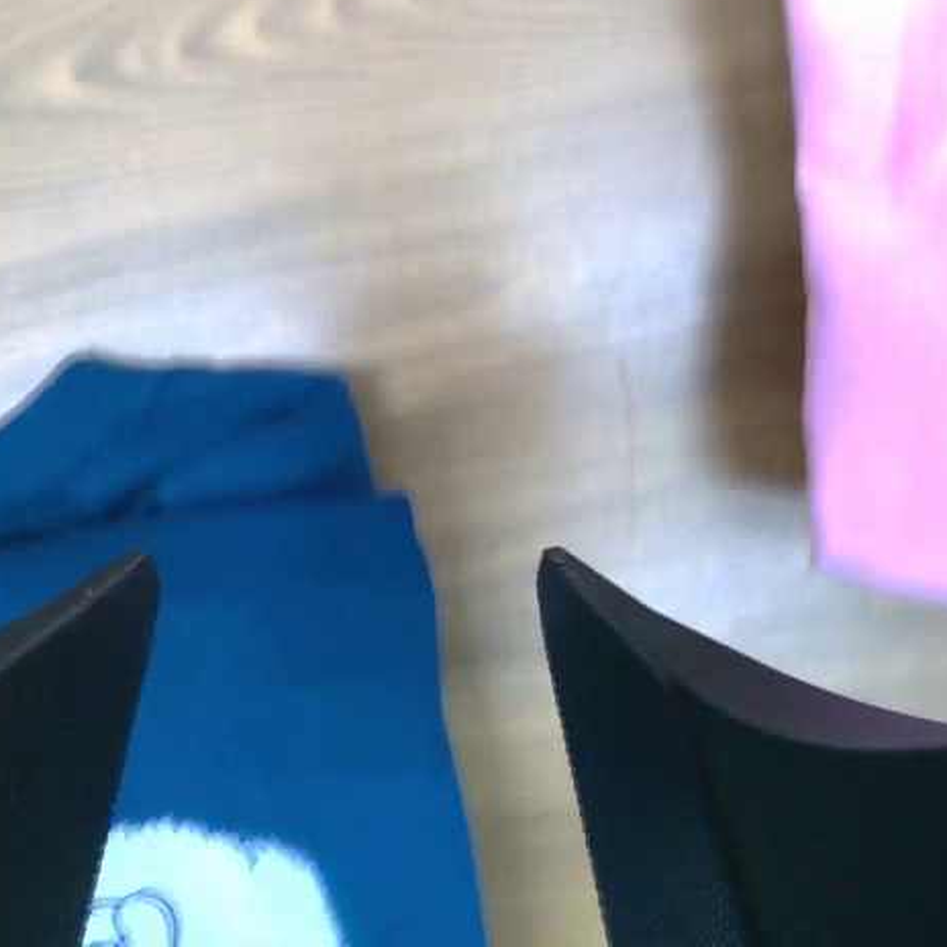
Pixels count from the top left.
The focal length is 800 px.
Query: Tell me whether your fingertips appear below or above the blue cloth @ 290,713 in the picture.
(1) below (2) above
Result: 2
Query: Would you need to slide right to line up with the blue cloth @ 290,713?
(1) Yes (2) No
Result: 2
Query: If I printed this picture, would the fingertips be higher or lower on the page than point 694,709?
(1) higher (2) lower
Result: 1
